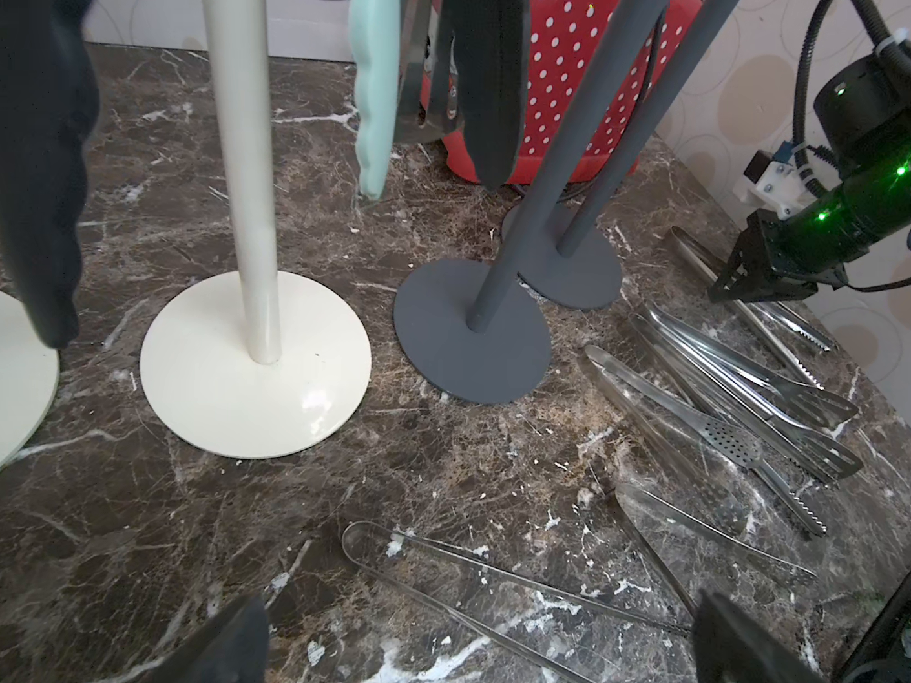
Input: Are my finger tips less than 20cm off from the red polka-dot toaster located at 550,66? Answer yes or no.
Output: No.
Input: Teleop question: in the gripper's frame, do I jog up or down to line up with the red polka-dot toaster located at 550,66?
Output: Up.
